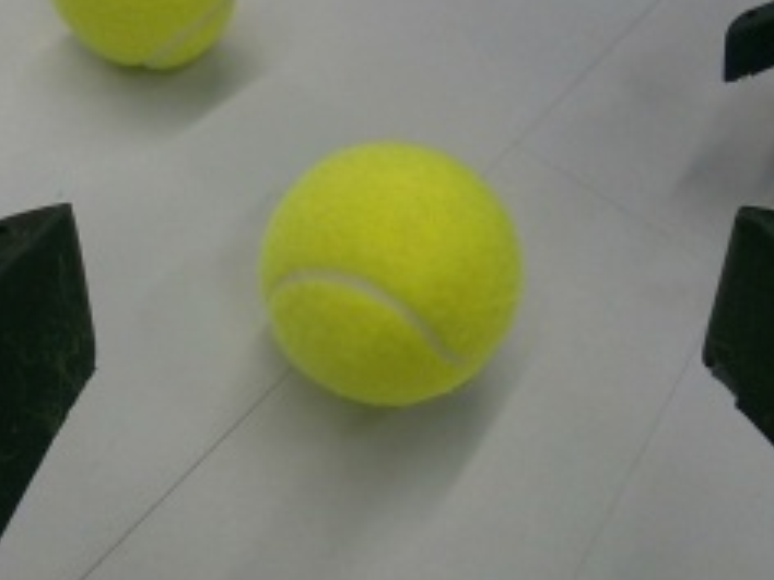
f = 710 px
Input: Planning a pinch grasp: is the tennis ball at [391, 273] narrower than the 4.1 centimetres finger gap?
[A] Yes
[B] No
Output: B
